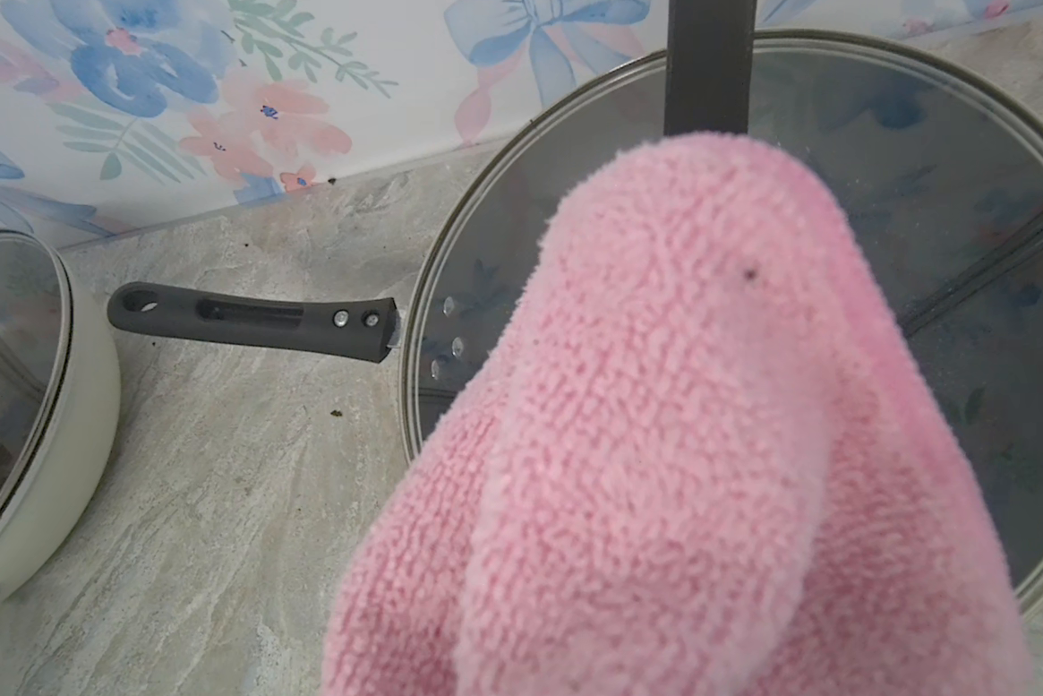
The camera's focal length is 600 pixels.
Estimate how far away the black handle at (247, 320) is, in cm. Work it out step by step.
True size ≈ 17.0 cm
Edge pixels: (107, 312), (394, 330)
Apparent size = √((394 − 107)² + (330 − 312)²) = 288 px
Distance = focal length × true size ÷ apparent size = 600 × 17.0 ÷ 288 = 35.4 cm
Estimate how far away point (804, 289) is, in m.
0.080
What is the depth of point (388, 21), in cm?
42.4
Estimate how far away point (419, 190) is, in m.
0.491
